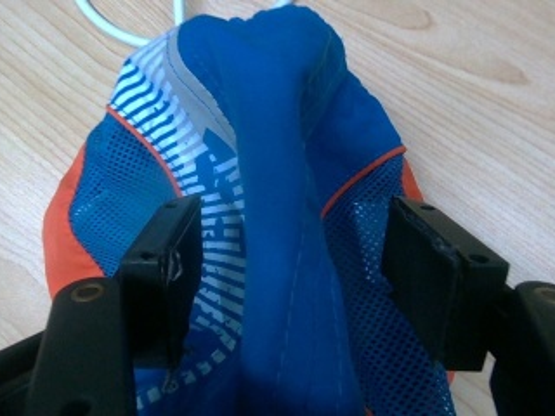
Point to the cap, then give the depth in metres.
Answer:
[280,215], 0.072 metres

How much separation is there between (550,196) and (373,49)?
0.10 meters

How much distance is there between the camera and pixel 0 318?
0.546ft

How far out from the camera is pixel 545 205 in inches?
6.71

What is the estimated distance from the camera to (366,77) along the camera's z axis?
18.2 centimetres

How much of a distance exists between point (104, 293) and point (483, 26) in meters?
0.20

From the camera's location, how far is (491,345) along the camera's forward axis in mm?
73

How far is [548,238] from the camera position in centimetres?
16.8

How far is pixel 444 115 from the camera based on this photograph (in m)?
0.18

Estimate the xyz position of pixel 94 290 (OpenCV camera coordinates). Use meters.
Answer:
(-0.033, 0.015, 0.066)

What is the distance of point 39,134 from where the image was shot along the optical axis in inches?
7.15

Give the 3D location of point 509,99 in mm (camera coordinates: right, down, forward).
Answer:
(106, -50, 179)

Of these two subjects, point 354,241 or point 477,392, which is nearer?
point 354,241

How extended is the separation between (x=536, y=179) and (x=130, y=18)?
210 millimetres

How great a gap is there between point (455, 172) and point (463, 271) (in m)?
0.12

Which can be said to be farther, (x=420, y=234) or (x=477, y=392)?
(x=477, y=392)

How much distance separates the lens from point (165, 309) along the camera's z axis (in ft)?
0.23

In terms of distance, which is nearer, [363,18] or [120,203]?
[120,203]
